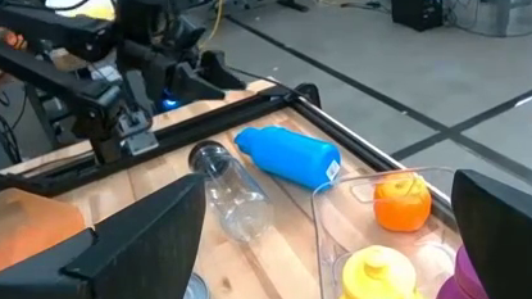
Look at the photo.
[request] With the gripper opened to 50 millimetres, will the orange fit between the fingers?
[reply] nope
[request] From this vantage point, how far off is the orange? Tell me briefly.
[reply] Roughly 522 millimetres.
